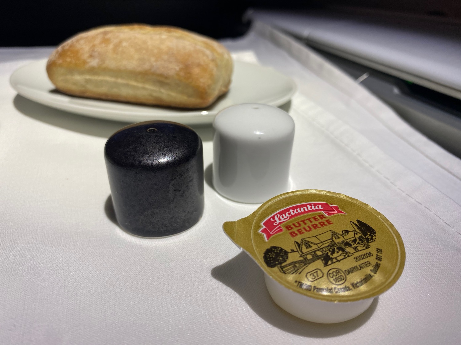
In camera coordinates, the white salt shaker at x=251, y=151 has a depth of 18.1 centimetres.
The 3D distance between the black pepper shaker at x=155, y=177 and point x=124, y=153 comes to 1.3 centimetres.
The distance of the crusty bread roll at x=142, y=66 from the white salt shaker at x=251, y=151 is about 8.0 centimetres.
The depth at point x=361, y=74 is 28.0 centimetres.
A straight line from the white ceramic plate at x=238, y=93 to point x=65, y=173 would be 9.7 centimetres long.
The distance between the lens and the crusty bread roll at x=142, y=66 is 22.7 centimetres.
